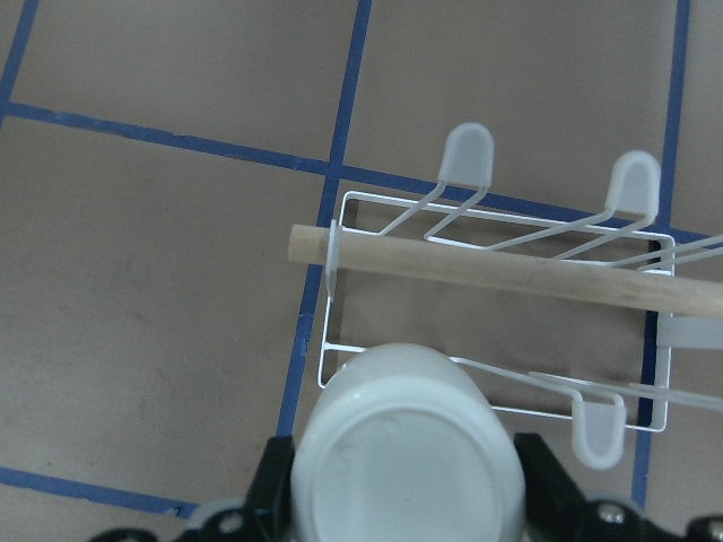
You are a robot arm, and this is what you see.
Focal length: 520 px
depth of point (564, 350) - 14.0in
lens-to-point (430, 162) distance - 14.5in
point (564, 526) camera depth - 4.6in
depth of point (418, 138) - 14.6in
distance camera to point (697, 148) - 14.9in
estimated depth of point (55, 296) - 13.6in
point (173, 281) z distance from camera - 13.8in
